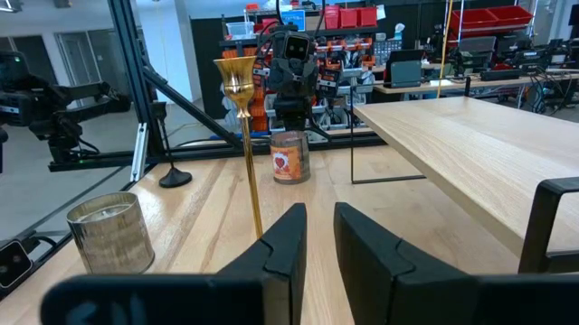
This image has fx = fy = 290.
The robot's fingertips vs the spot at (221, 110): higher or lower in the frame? lower
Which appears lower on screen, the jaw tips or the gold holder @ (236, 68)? the jaw tips
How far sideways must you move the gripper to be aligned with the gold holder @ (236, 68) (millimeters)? left 51
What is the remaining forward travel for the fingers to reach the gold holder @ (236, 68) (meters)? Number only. 0.132
